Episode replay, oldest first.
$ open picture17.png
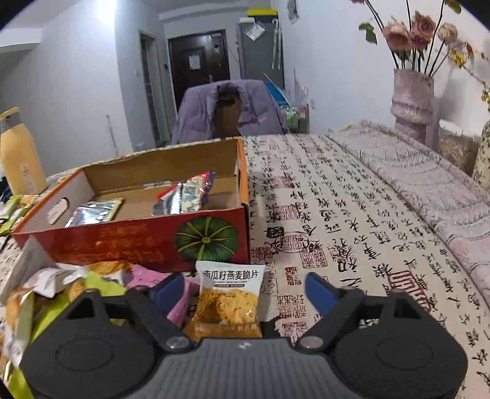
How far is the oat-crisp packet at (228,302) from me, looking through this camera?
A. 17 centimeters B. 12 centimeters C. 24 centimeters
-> A. 17 centimeters
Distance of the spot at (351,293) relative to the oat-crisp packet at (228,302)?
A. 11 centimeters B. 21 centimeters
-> A. 11 centimeters
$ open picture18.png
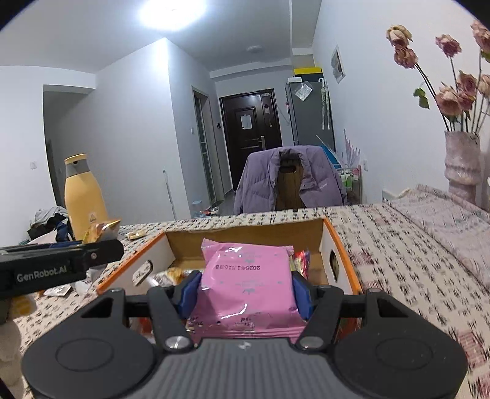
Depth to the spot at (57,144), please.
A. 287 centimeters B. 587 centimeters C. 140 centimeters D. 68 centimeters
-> A. 287 centimeters
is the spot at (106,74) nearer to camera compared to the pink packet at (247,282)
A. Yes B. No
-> B. No
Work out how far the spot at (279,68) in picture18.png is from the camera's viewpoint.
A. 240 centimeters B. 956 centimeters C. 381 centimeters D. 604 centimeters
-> C. 381 centimeters
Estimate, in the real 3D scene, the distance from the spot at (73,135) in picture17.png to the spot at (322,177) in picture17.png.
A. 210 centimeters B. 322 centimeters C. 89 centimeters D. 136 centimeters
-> B. 322 centimeters
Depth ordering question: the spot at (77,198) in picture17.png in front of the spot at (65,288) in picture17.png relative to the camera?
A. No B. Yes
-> A. No
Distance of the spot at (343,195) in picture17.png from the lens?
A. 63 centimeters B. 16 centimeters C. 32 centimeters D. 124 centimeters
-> C. 32 centimeters
